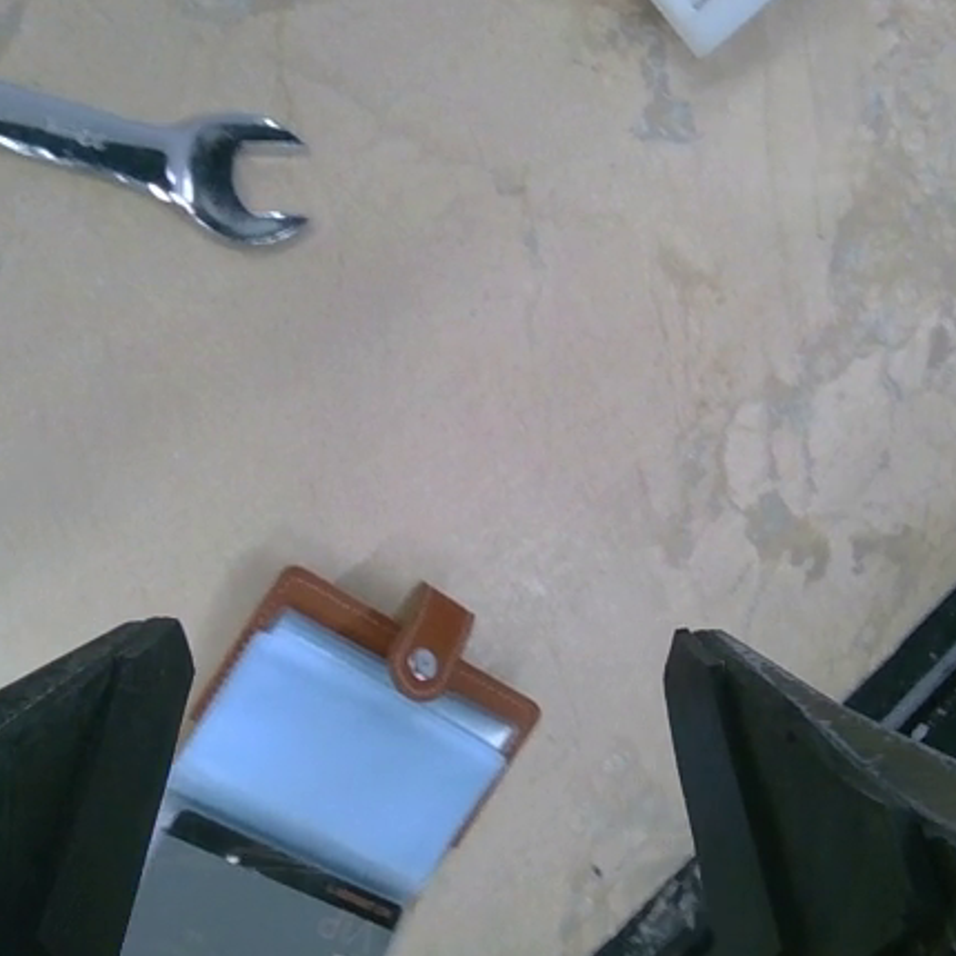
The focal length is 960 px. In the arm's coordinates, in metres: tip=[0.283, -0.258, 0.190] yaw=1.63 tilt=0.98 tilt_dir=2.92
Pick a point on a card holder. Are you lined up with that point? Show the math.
Card holder: pixel (359, 737)
Where the gripper would land, going straight down: (238, 603)
Gap right in the picture ≈ 0.038 m
Gap up in the picture ≈ -0.042 m
Picture right, in the arm's axes = (cos(yaw), sin(yaw)) = (cos(1.63), sin(1.63)) = (-0.059, 0.998)
Picture up, in the arm's axes = (-sin(yaw), cos(yaw)) = (-0.998, -0.059)
Move = gap right · picture right + gap up · picture up = 0.038 · (-0.059, 0.998) + (-0.042) · (-0.998, -0.059) = (0.040, 0.040) m
New position = tip + move = (0.283, -0.258) + (0.040, 0.040) = (0.323, -0.218) m
Length of the move = √(0.040² + 0.040²) = 0.057 m
Lined up (within 0.02 m)? 0.057 ≥ 0.02, so no
